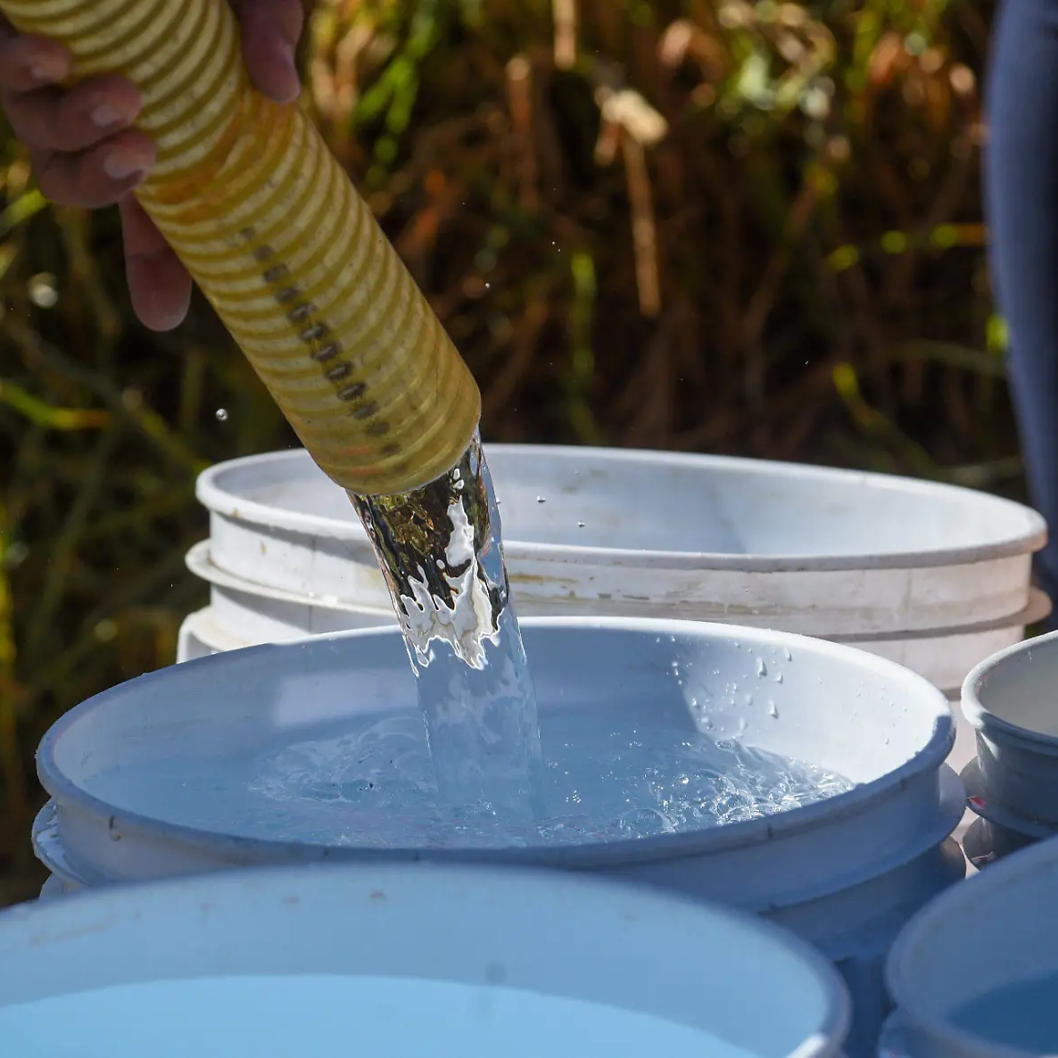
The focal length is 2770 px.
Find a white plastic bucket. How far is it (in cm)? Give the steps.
Position in the image: (321, 617)
Edges: (192, 617), (1019, 638)
Size in the image = √((1019 - 192)² + (638 - 617)²) = 827 px
Physical size ≈ 34.4 cm
Depth = focal length × physical size / size in the image = 2770 × 34.4 / 827 = 115.2 cm
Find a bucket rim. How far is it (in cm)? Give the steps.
Position in the image: (533, 855)
Edges: (45, 787), (953, 747)
Size in the image = √((953 - 45)² + (787 - 747)²) = 909 px
Physical size ≈ 26.1 cm
Depth = focal length × physical size / size in the image = 2770 × 26.1 / 909 = 79.5 cm
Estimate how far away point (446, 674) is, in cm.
99.0
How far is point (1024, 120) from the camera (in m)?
1.359
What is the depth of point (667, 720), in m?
1.048
